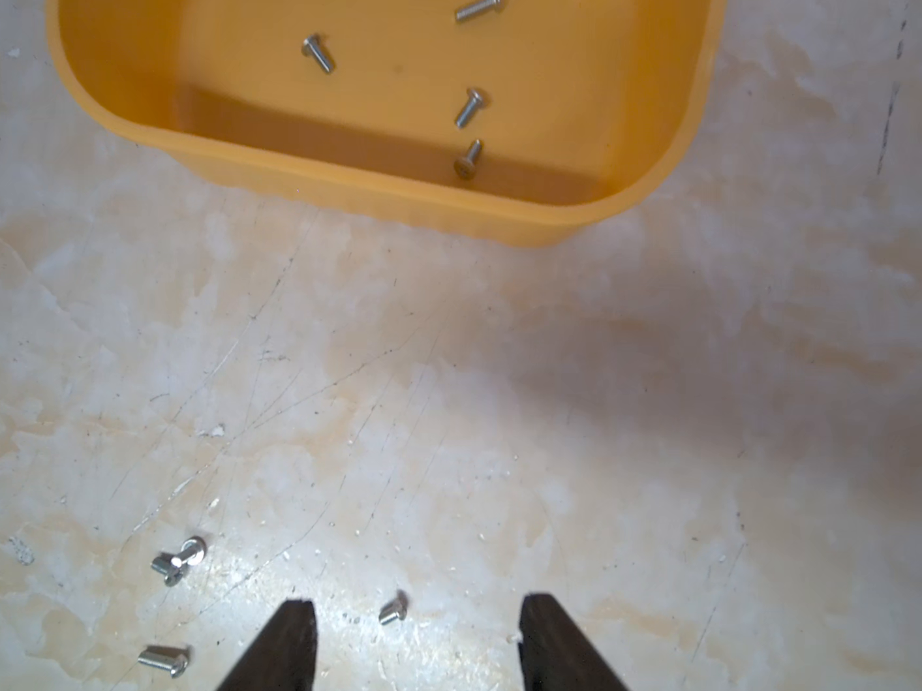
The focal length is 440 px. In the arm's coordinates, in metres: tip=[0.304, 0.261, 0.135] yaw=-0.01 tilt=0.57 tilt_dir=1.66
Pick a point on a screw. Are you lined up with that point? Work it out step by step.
Screw: pixel (314, 50)
Going straight down, the gripper lands at: (428, 521)
Gap right in the picture ≈ -0.058 m
Gap up in the picture ≈ 0.218 m
Picture right, in the arm's axes = (cos(yaw), sin(yaw)) = (cos(-0.01), sin(-0.01)) = (1.000, -0.010)
Picture up, in the arm's axes = (-sin(yaw), cos(yaw)) = (0.010, 1.000)
Move = gap right × picture right + gap up × picture up = -0.058 × (1.000, -0.010) + 0.218 × (0.010, 1.000) = (-0.056, 0.219) m
Target = tip + move = (0.304, 0.261) + (-0.056, 0.219) = (0.248, 0.480) m
Length of the move = √((-0.056)² + 0.219²) = 0.226 m
Lined up (within 0.02 m)? 0.226 ≥ 0.02, so no
